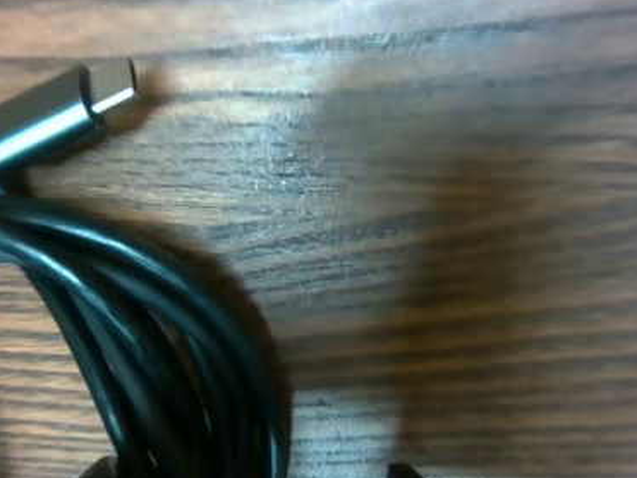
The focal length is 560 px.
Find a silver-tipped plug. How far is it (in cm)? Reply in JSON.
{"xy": [52, 116], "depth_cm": 9.3}
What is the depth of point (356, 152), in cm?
9.2
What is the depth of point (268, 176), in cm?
9.6
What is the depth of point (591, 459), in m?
0.10
